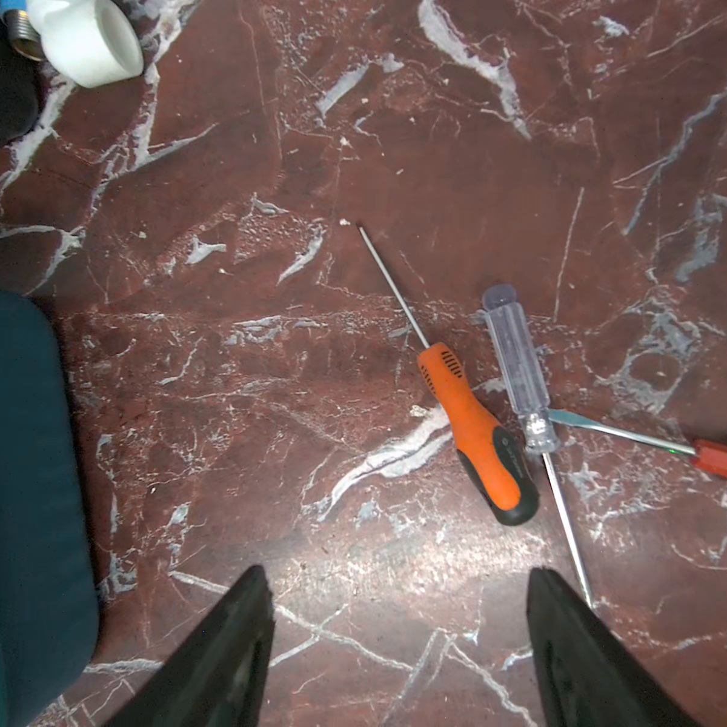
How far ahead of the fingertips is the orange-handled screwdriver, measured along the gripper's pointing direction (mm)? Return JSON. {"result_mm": 88}
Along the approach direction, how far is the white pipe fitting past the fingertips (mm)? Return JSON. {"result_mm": 193}
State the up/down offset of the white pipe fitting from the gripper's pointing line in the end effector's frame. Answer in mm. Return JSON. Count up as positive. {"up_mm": 131}
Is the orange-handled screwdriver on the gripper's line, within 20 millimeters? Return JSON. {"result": false}
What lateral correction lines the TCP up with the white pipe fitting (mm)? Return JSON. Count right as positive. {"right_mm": -160}
